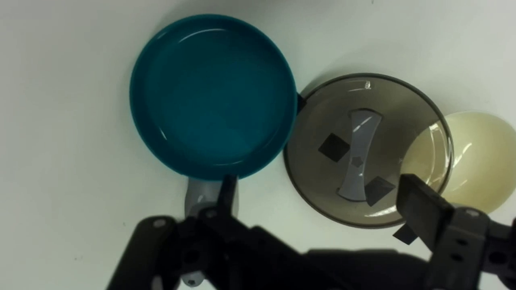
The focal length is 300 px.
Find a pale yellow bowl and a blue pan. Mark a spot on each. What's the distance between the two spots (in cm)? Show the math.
Pale yellow bowl: pixel (481, 186), depth: about 21.8 cm
Blue pan: pixel (214, 95), depth: about 22.1 cm
Gap across the image: about 20.8 cm
Depth gap = 22.1 - 21.8 = 0.3 cm
Distance = sqrt(gap across the image^2 + depth gap^2) = sqrt(20.8^2 + 0.3^2) = 20.8 cm
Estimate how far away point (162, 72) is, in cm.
21.6
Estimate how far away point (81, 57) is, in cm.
21.8
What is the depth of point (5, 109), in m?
0.230
